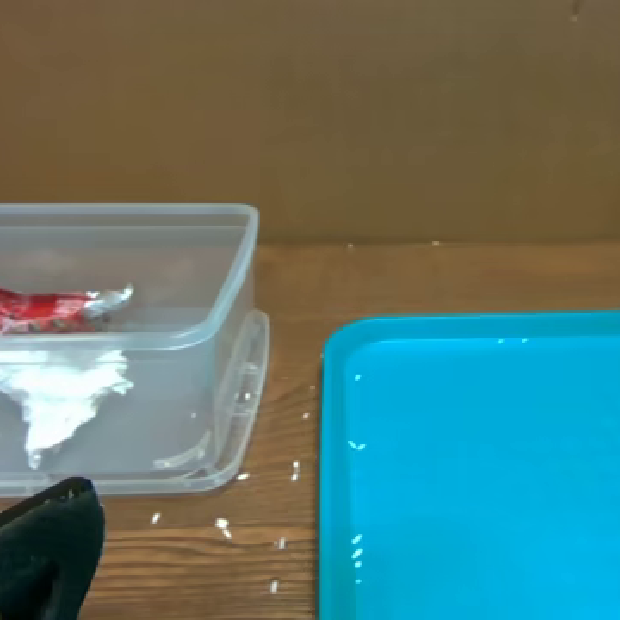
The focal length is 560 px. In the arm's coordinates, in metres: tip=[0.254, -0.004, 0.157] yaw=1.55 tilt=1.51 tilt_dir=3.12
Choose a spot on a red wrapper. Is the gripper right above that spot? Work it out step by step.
Red wrapper: pixel (0, 310)
Going straight down, the gripper lands: below the picture
Gap right in the picture ~ -0.265 m
Gap up in the picture ~ 0.284 m
Picture right, in the arm's axes = (cos(yaw), sin(yaw)) = (cos(1.55), sin(1.55)) = (0.021, 1.000)
Picture up, in the arm's axes = (-sin(yaw), cos(yaw)) = (-1.000, 0.021)
Move = gap right * picture right + gap up * picture up = -0.265 * (0.021, 1.000) + 0.284 * (-1.000, 0.021) = (-0.290, -0.259) m
Goal = tip + move = (0.254, -0.004) + (-0.290, -0.259) = (-0.036, -0.263) m
Length of the move = sqrt((-0.290)**2 + (-0.259)**2) = 0.389 m
Lined up (within 0.02 m)? 0.389 >= 0.02, so no
